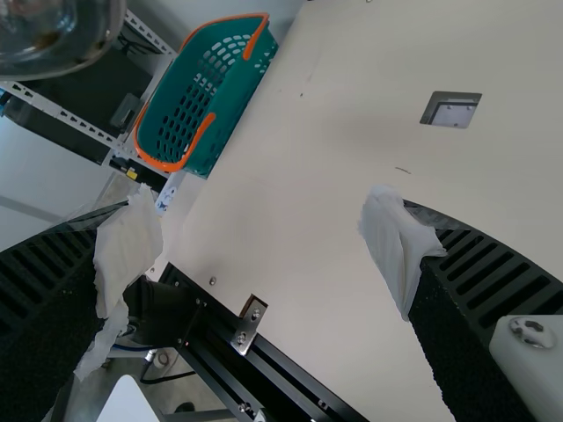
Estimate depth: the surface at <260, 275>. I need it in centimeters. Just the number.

52.0

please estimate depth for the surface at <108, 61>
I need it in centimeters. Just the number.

110.2

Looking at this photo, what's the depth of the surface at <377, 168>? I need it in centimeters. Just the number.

46.9

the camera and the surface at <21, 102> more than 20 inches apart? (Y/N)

Y

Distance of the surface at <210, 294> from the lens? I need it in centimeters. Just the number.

56.8

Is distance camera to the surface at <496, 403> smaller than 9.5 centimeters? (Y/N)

Y

